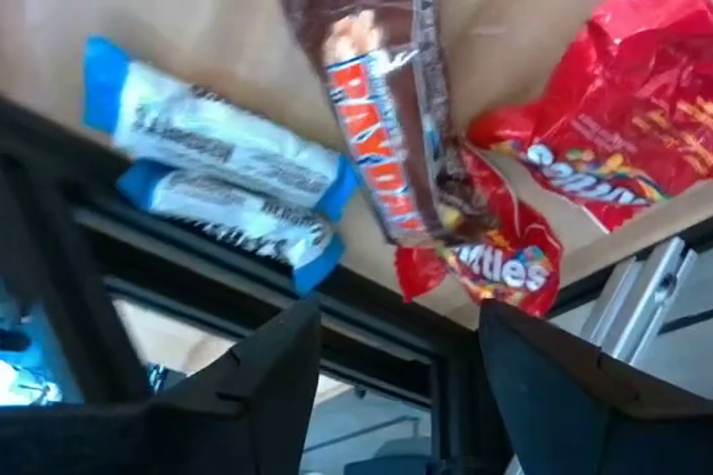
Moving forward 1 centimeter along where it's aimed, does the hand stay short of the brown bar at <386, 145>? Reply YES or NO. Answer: YES
